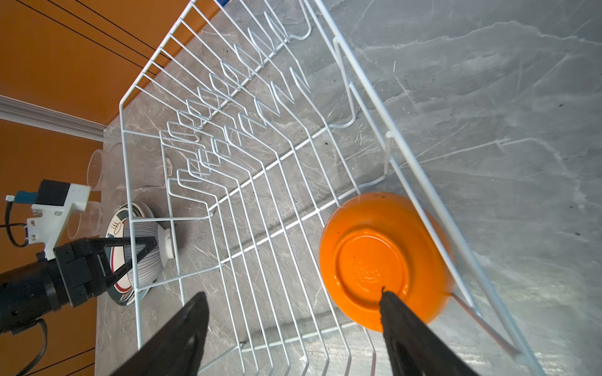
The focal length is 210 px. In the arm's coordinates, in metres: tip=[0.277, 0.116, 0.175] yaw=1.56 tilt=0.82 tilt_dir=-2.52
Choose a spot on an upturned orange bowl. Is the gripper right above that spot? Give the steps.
Upturned orange bowl: at (384, 260)
Spot straight below the gripper: (349, 266)
Gap right in the picture ≈ 0.027 m
Gap up in the picture ≈ 0.007 m
Picture right, in the arm's axes = (cos(yaw), sin(yaw)) = (cos(1.56), sin(1.56)) = (0.011, 1.000)
Picture up, in the arm's axes = (-sin(yaw), cos(yaw)) = (-1.000, 0.011)
Move = gap right · picture right + gap up · picture up = 0.027 · (0.011, 1.000) + 0.007 · (-1.000, 0.011) = (-0.007, 0.027) m
Goal = tip + move = (0.277, 0.116) + (-0.007, 0.027) = (0.270, 0.143) m
Distance to move = √((-0.007)² + 0.027²) = 0.028 m
Lined up (within 0.02 m)? 0.028 ≥ 0.02, so no
